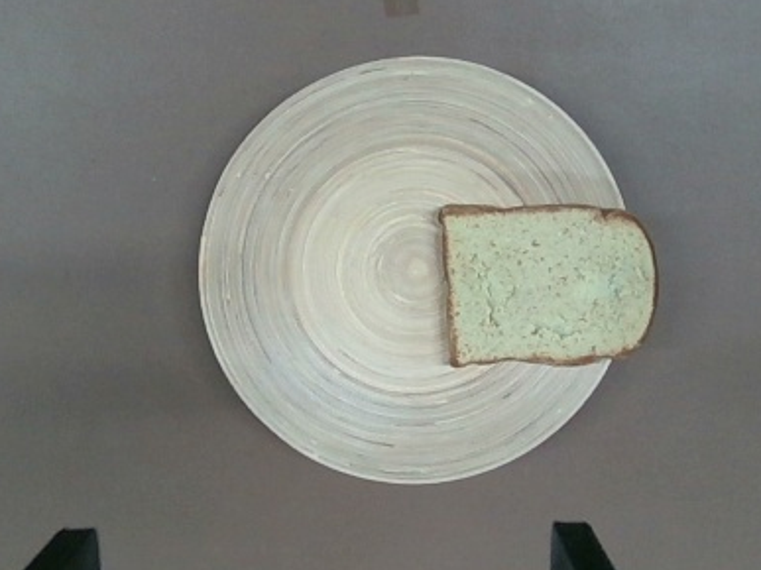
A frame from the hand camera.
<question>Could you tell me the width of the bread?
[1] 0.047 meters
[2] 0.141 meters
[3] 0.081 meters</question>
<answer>2</answer>
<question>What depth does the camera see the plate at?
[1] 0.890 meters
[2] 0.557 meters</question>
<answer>2</answer>
